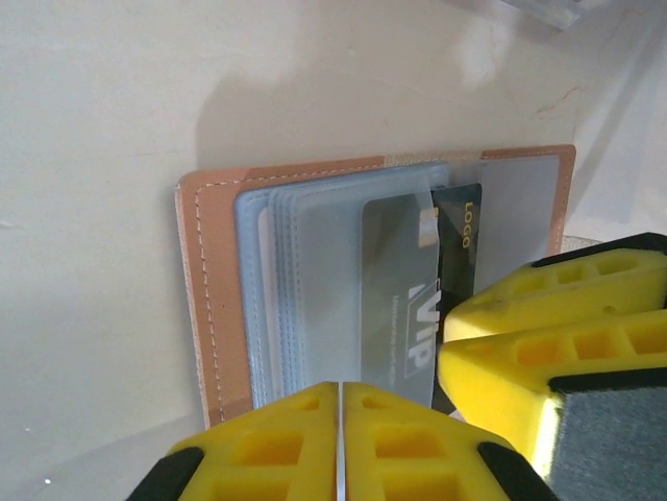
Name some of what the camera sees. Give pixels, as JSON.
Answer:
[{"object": "grey-blue clear pocket", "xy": [314, 262]}]

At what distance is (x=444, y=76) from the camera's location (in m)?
0.126

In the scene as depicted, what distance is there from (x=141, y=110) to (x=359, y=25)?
5.8cm

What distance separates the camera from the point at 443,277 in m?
0.128

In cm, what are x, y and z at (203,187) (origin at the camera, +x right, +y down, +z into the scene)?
(-2.7, -1.3, 8.6)

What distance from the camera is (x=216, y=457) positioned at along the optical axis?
0.201ft

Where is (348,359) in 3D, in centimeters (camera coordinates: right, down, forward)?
(0.4, 2.9, 11.0)

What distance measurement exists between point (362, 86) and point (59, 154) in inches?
2.82

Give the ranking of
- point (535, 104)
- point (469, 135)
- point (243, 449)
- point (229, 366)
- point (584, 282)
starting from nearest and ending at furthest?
1. point (243, 449)
2. point (229, 366)
3. point (584, 282)
4. point (469, 135)
5. point (535, 104)

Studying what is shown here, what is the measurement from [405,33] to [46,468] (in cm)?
13.3

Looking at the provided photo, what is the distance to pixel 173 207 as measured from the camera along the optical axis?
0.086 m

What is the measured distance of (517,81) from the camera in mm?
150

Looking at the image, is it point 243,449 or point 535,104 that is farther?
point 535,104

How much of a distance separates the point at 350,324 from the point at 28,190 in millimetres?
75

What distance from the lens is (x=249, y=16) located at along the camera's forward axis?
86 millimetres

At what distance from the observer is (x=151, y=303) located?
0.087 m

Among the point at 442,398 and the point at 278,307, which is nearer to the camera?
the point at 278,307

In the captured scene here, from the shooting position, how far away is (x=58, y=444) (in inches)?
3.23
